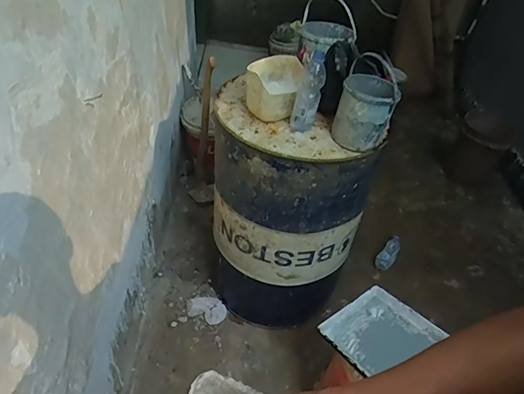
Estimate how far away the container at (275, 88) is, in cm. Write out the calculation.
Opposite edges: (275, 55), (275, 121)
Real size: about 20.2 cm
Size in pixels = 121 - 55 = 66 px
Focal length: about 400 px
Depth = focal length * real size / size in pixels = 400 * 20.2 / 66 = 122.4 cm
